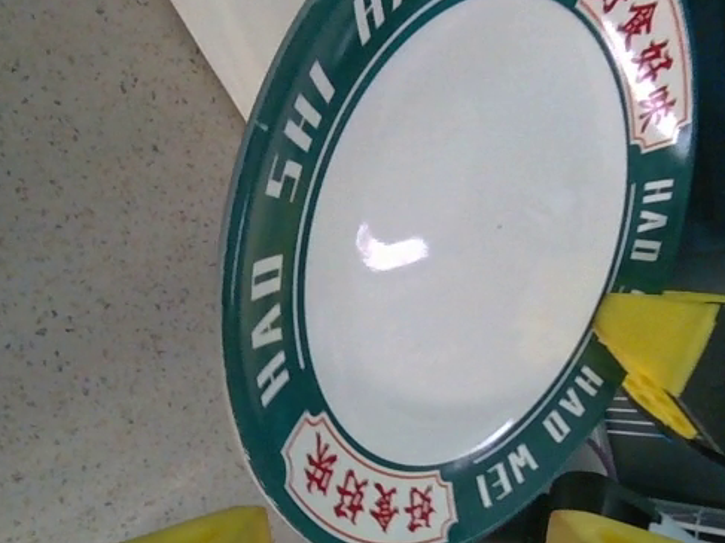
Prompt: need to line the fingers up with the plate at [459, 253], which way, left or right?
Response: Right

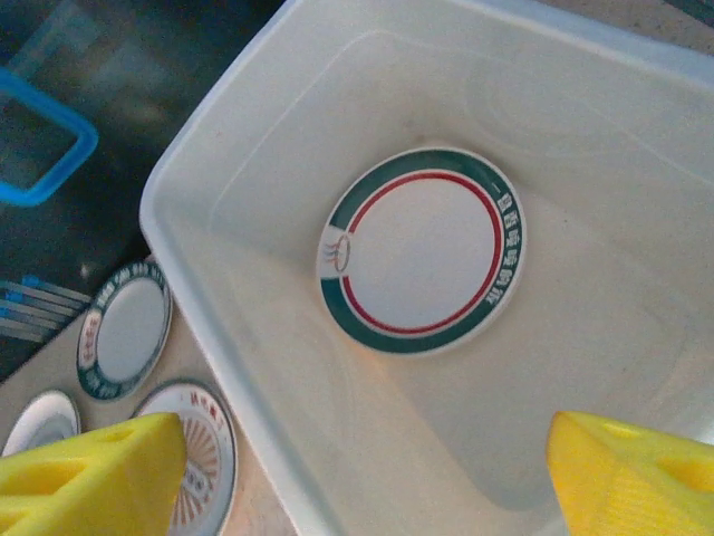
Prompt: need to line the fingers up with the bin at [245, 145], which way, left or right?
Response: Left

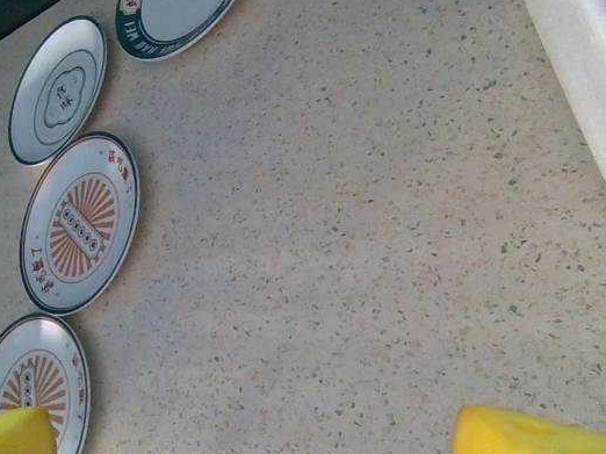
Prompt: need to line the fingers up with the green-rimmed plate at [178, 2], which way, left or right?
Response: Left

